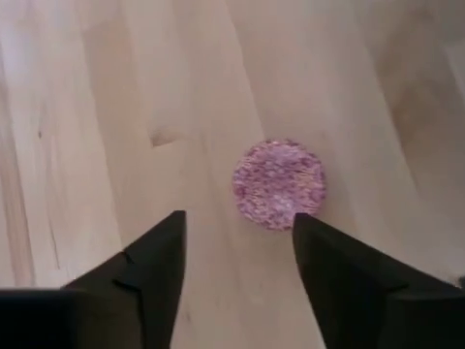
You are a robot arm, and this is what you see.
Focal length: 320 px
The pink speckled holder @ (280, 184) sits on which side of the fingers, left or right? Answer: From what I can see, right.
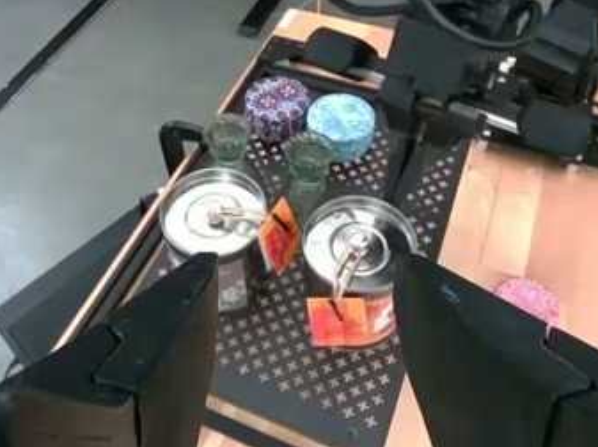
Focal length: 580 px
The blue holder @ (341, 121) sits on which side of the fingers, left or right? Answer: From what I can see, right.
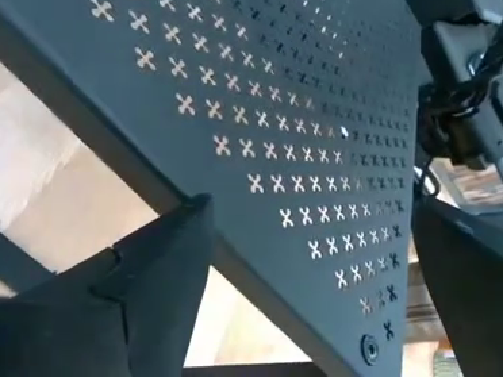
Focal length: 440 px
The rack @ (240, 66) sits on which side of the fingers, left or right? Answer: From what I can see, left.
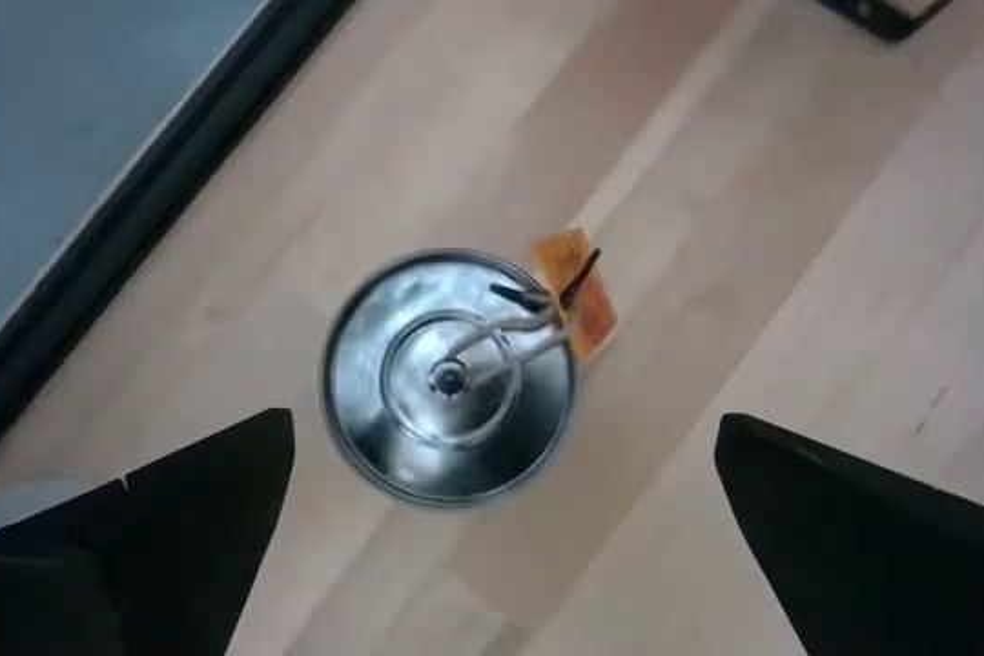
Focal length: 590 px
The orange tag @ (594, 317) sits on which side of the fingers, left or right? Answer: From what I can see, right.
